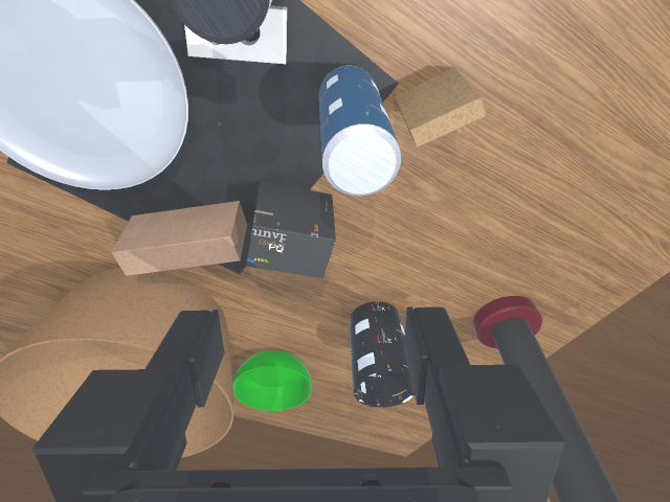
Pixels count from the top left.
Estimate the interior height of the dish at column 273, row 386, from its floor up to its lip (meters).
about 0.03 m

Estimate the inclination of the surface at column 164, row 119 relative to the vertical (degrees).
about 76°

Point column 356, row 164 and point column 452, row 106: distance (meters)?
about 0.10 m

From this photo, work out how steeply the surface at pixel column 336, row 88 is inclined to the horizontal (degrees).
about 90°

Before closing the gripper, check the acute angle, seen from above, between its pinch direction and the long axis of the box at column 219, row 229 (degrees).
about 7°

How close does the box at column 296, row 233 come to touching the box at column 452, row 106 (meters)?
about 0.11 m

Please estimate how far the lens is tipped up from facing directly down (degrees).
about 40°

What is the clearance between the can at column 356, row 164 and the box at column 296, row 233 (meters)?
about 0.08 m

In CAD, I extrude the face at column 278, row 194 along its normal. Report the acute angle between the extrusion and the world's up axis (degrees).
about 90°

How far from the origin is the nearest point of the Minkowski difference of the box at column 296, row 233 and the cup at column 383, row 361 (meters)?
about 0.13 m

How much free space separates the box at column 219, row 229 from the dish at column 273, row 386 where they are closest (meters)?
about 0.21 m

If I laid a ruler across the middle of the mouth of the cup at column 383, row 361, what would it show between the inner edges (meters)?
about 0.07 m

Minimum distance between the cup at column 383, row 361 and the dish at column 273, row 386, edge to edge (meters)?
about 0.09 m

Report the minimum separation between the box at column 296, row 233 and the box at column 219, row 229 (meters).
about 0.01 m

